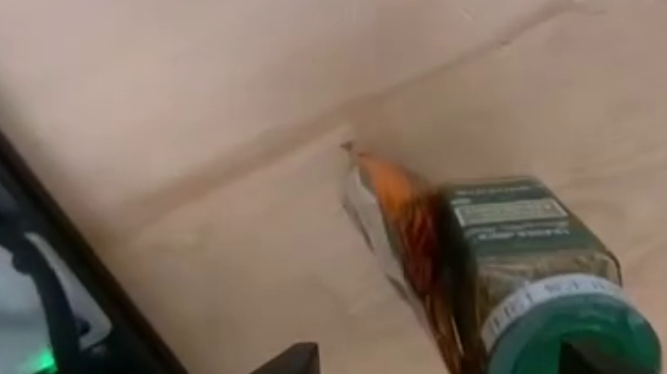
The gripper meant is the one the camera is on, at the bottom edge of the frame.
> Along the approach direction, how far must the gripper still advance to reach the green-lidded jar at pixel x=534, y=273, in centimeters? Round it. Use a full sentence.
The fingertips would draw level with the green-lidded jar at pixel x=534, y=273 after a forward move of 5 centimeters.
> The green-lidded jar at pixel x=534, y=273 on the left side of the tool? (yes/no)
No.
